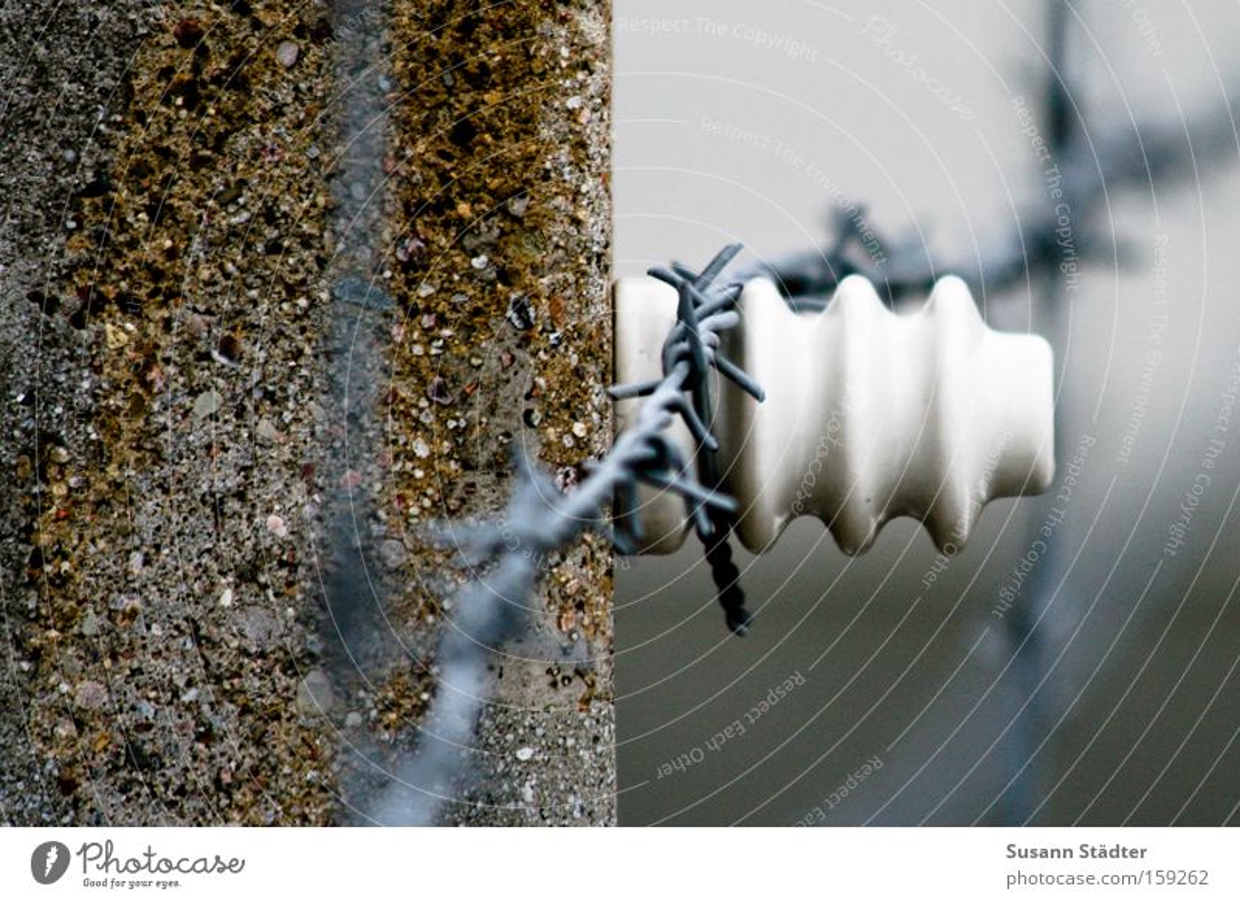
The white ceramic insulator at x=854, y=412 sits 289 mm from the camera.
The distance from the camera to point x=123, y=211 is 265 mm.
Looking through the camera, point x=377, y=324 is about 263 mm away.
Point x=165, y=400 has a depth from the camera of 265 mm.
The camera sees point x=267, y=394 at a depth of 264 mm.
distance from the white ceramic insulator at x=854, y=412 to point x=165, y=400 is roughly 120 mm
